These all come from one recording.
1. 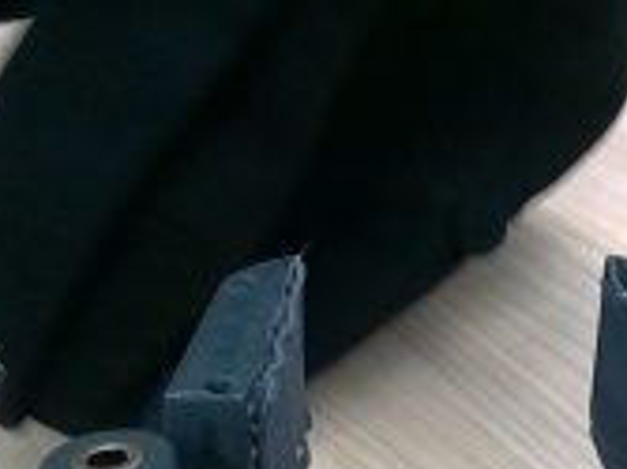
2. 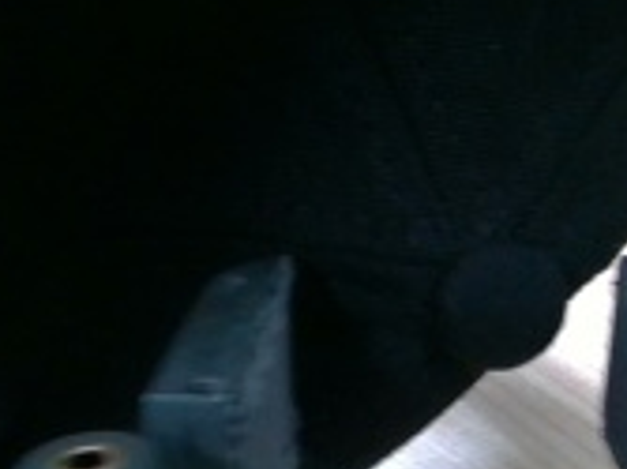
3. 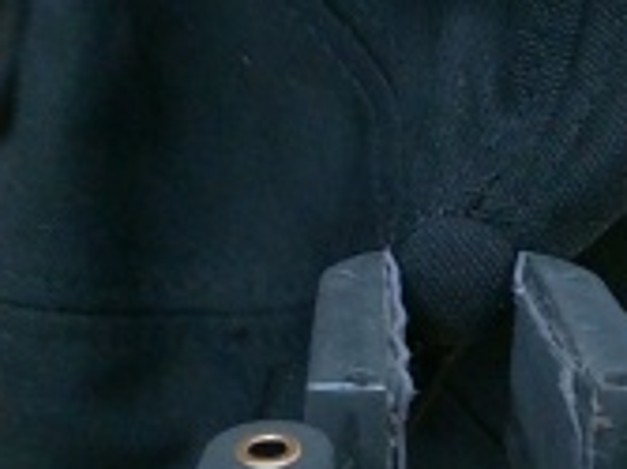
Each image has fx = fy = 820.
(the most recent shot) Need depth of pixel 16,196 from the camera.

0.142 metres

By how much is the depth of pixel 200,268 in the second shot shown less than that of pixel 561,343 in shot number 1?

0.141 metres

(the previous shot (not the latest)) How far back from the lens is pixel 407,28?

0.088 metres

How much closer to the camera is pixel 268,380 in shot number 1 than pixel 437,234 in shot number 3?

0.034 metres

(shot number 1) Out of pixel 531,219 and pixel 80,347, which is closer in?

pixel 80,347

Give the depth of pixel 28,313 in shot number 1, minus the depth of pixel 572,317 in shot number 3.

0.102 metres

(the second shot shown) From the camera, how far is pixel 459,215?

0.093 metres

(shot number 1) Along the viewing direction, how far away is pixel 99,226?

0.178 metres

